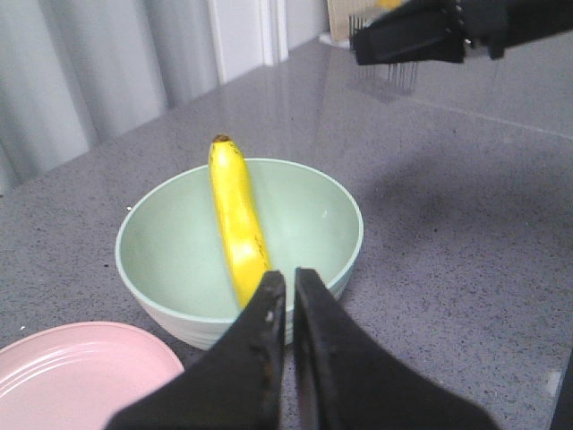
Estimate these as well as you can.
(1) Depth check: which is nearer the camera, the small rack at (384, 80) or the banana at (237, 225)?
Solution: the banana
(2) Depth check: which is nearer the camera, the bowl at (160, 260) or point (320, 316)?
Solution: point (320, 316)
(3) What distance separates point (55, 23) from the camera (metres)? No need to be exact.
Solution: ~0.58 metres
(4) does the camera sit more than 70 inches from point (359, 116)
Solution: no
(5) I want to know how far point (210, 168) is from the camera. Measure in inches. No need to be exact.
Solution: ~16 inches
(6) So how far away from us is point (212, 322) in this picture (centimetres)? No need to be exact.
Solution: ~28 centimetres
